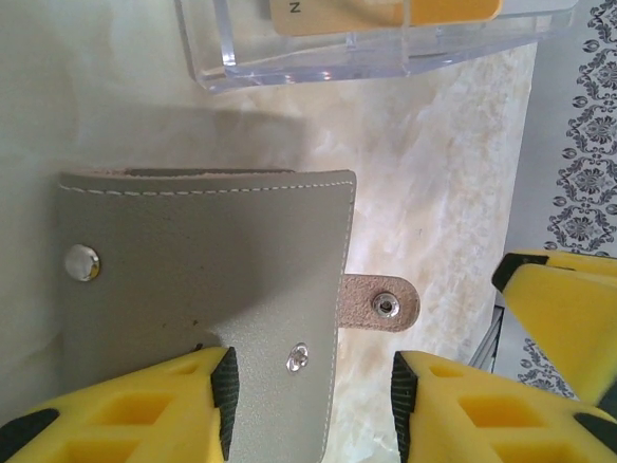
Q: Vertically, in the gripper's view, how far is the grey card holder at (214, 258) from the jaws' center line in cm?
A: 2.5 cm up.
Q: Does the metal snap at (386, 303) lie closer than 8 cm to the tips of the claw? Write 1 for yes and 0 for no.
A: 1
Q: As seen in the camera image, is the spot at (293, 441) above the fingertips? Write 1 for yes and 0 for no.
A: 0.
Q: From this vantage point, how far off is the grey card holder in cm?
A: Approximately 8.9 cm.
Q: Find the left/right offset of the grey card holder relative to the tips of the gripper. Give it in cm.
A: 2.2 cm left.
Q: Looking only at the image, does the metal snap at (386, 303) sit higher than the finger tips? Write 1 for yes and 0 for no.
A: 1.
